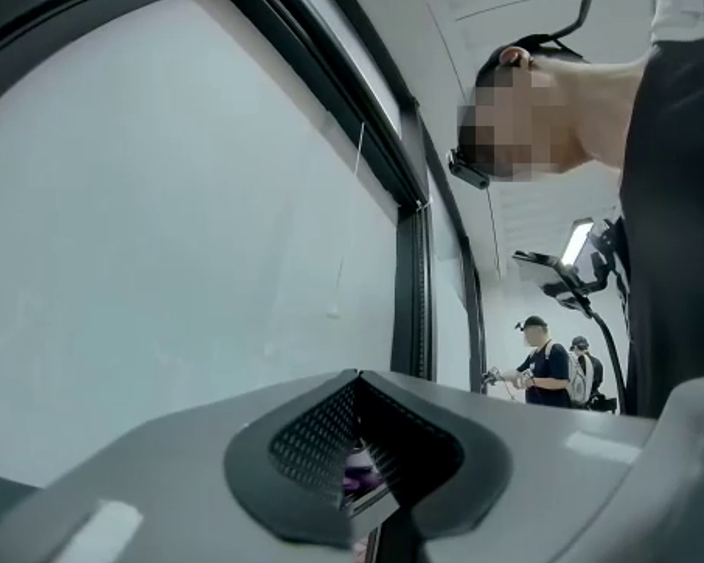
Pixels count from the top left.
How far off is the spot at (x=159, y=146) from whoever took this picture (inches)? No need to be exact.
8 in
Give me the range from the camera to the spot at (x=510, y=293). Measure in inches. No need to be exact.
130 in
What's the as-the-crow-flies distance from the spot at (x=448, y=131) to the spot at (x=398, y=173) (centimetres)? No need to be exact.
122 cm
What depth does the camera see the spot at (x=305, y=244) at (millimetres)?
412 mm
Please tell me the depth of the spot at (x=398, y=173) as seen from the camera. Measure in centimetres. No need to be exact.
68 cm
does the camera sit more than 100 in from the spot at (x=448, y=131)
No
